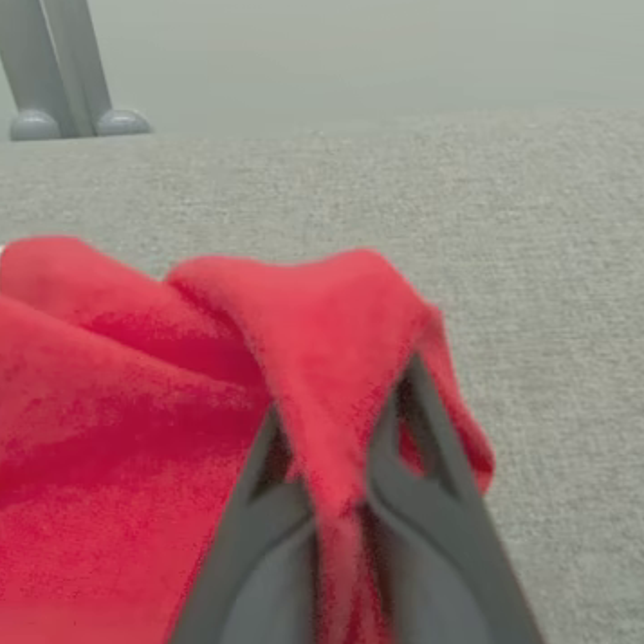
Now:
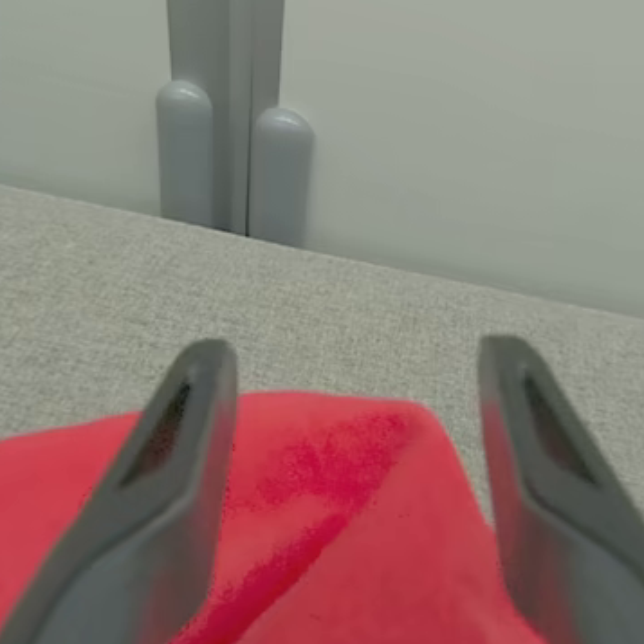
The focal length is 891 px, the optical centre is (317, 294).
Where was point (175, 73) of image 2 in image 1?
[21, 106]
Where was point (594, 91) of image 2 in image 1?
[355, 19]
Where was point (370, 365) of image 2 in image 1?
[160, 152]
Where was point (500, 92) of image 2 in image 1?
[284, 41]
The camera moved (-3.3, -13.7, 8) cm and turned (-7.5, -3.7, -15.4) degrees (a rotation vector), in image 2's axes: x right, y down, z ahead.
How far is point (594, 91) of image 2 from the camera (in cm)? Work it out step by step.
Match in image 1: (355, 19)
Lens distortion: small
With the camera's turn undone = (355, 19) rotated by (7.5, 3.7, 15.4) degrees = (508, -87)
Shift in y = -87 - 91 = -178 px
Pixels from centre = -87 - 294 = -381 px
Depth = (focal length × move down - pixels from centre × move ahead) / shift = (891 × (-13.7) - (-381) × 8) / (-178) = (-12206.7 - (-3048)) / (-178) = -9158.7 / (-178) = 51.5 cm
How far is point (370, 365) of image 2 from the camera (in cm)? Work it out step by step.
Match in image 1: (160, 152)
Lens distortion: small
With the camera's turn undone = (160, 152) rotated by (7.5, 3.7, 15.4) degrees = (274, 2)
Shift in y = 2 - 365 = -363 px
Pixels from centre = 2 - 294 = -292 px
Depth = (focal length × move down - pixels from centre × move ahead) / shift = (891 × (-13.7) - (-292) × 8) / (-363) = (-12206.7 - (-2336)) / (-363) = -9870.7 / (-363) = 27.2 cm
